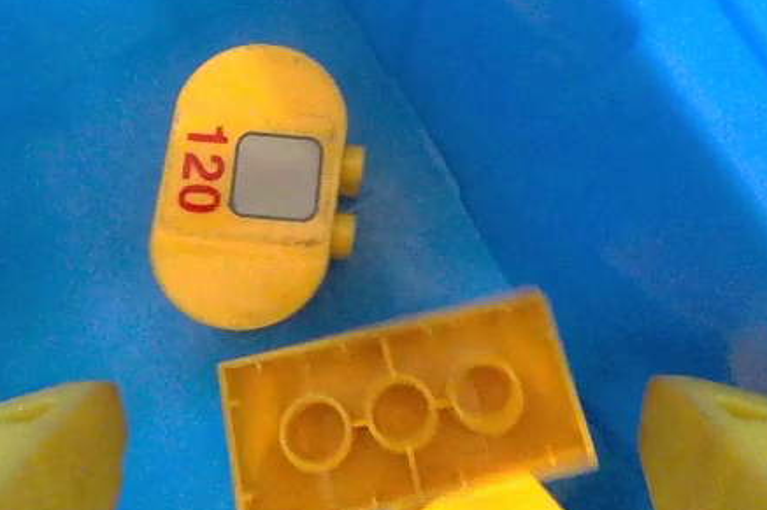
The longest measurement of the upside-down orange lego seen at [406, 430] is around 6 centimetres.
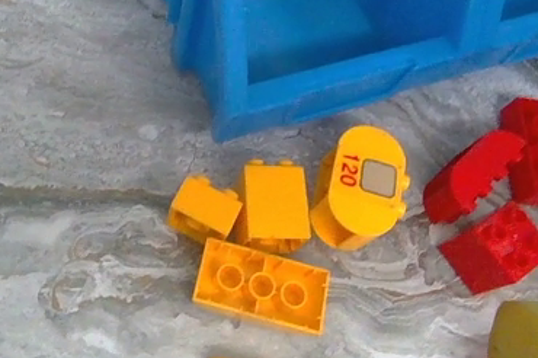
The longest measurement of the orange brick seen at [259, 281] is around 7 centimetres.
